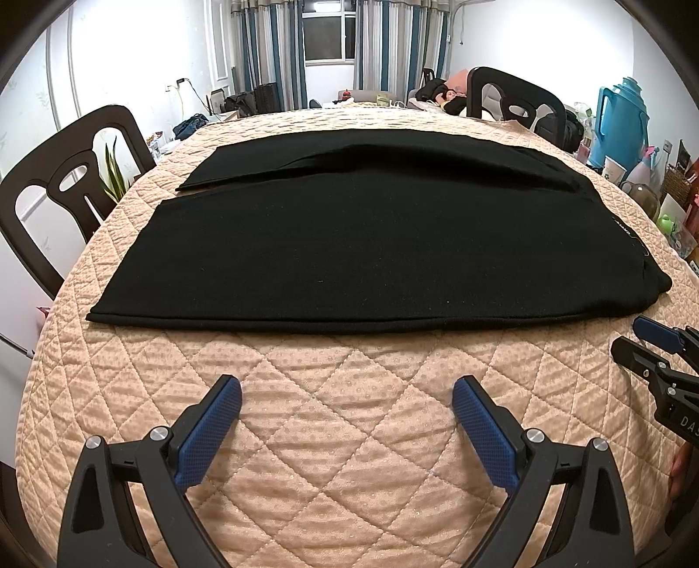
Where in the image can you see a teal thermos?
(623, 118)

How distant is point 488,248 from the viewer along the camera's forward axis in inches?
6.26

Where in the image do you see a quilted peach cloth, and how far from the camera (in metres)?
(341, 415), 0.102 metres

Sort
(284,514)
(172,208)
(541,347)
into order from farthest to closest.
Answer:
(172,208) > (541,347) > (284,514)

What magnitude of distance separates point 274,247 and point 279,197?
0.205ft

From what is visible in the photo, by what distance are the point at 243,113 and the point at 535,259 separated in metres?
3.53

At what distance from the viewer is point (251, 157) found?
26.5 cm

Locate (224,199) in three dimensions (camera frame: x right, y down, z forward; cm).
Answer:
(-10.5, -8.8, 20.5)

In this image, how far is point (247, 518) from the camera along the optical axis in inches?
2.83

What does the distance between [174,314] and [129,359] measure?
4.0 cm

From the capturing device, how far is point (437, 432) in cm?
9.5

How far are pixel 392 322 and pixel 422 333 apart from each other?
16 mm

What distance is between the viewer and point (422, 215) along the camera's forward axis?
180mm

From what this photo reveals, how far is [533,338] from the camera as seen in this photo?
12.2 cm

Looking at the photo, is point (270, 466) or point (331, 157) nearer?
point (270, 466)

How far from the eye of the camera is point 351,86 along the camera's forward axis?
3.02m

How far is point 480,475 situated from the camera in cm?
8.1

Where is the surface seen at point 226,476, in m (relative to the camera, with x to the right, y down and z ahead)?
(-0.047, 0.070, 0.082)

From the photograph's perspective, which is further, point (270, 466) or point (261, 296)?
point (261, 296)
